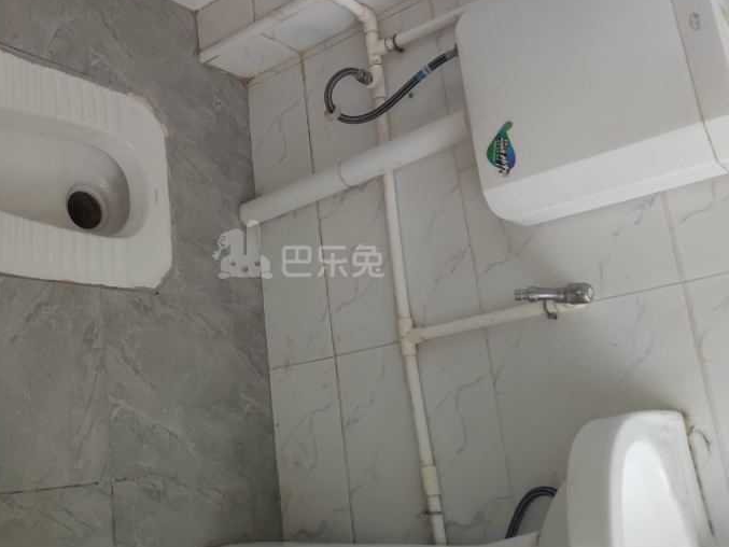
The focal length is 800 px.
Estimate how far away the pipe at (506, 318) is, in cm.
124.4
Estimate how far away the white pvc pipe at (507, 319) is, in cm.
124.4
